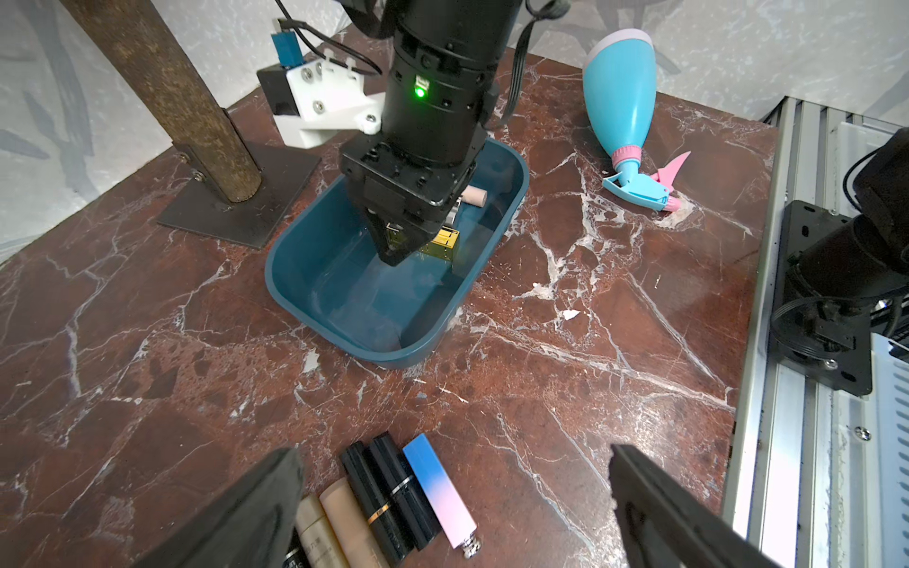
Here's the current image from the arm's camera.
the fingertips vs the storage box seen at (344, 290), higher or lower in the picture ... Lower
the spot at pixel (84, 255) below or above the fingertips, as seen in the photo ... Above
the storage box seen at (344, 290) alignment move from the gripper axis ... Left 11 centimeters, down 7 centimeters
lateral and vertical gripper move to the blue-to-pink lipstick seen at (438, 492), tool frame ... Left 1 centimeter; down 14 centimeters
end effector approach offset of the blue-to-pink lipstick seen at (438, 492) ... 8 centimeters
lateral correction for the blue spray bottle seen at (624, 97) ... Right
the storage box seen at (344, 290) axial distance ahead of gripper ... 22 centimeters
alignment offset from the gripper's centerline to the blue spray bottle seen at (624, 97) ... Right 20 centimeters, up 10 centimeters
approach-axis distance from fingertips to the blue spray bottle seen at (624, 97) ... 37 centimeters
